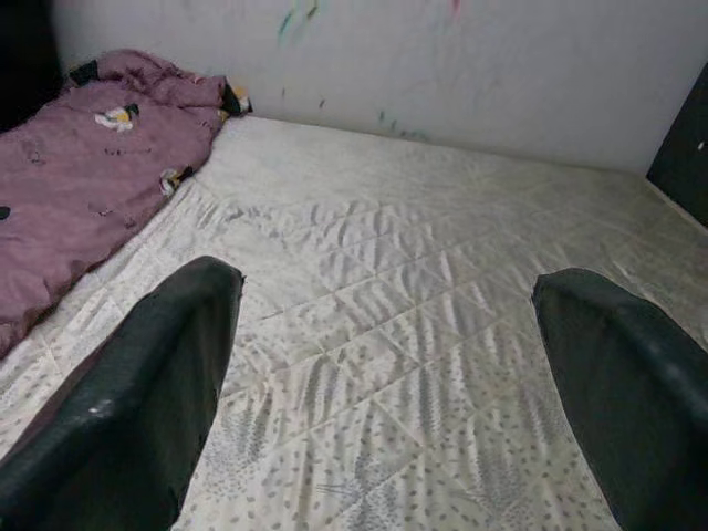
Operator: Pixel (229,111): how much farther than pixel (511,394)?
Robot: 67.5 cm
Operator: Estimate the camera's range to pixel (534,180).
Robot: 121.8 cm
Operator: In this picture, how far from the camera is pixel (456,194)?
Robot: 108.3 cm
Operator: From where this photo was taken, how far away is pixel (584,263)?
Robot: 90.3 cm
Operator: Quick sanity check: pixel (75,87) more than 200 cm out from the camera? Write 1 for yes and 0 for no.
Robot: 0
